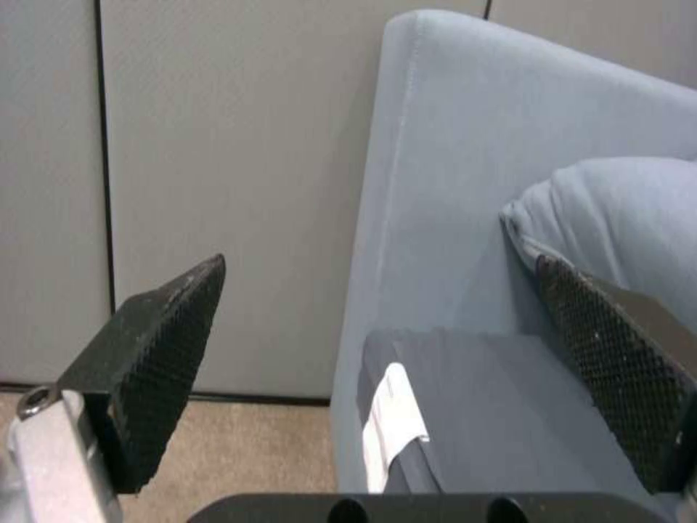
**Pick the farther one: the point at [213, 26] or the point at [506, 52].**
The point at [213, 26] is deeper.

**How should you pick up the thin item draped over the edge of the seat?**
Pinch a loose fold and lift gently.

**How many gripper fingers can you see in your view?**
There are two gripper fingers in view.

**What's the depth to the point at [651, 269] (inches)?**
Depth: 10.1 in.

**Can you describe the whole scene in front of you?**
I'm looking down at part of a blue-grey upholstered sofa or chair, with a pillow on the right and a darker grey seat that has a white piece of material hanging over its edge. Behind it are plain beige-grey panels with dark seams, and a patch of tan carpet shows at the lower left. My black textured gripper fingers frame the view on both sides.

**Along the viewing direction, how far away is the point at [541, 131] (inches)?**
The camera is 14.2 in from the point at [541, 131].

**Work out whether the cushion at pixel [618, 211] or the point at [619, 146] is the more distant one.**
The more distant is the point at [619, 146].

